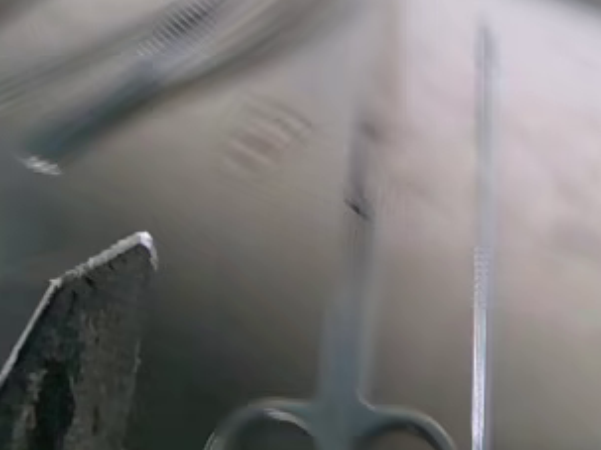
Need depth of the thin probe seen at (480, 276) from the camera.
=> It's 0.154 meters away.
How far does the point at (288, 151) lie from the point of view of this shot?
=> Around 0.180 meters.
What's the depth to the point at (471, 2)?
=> Depth: 0.192 meters.
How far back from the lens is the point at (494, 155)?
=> 0.170 meters from the camera.
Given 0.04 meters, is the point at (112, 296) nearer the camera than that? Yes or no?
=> no
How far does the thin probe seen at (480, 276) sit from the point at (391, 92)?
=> Around 0.053 meters, point to point.
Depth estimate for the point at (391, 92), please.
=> Roughly 0.183 meters.
